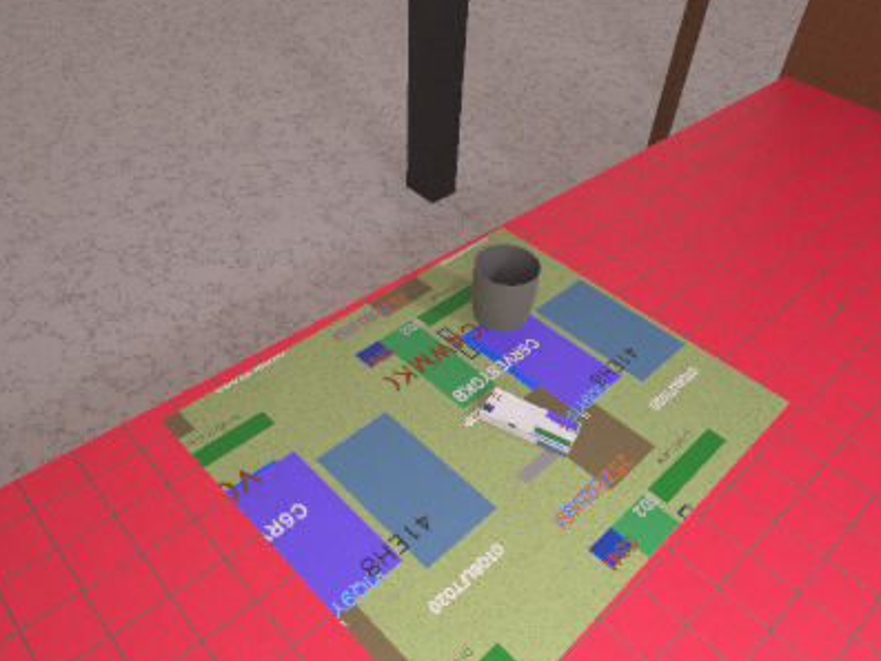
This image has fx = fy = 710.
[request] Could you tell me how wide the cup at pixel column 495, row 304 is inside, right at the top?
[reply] 3.0 inches
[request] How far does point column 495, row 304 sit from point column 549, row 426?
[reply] 6.5 inches
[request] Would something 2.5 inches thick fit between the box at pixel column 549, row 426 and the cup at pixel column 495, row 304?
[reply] Yes
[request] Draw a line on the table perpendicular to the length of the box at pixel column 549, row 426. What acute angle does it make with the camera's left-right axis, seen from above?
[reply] 63°
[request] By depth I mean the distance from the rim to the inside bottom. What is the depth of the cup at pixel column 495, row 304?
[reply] 2.7 inches
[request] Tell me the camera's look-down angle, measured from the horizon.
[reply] 43°
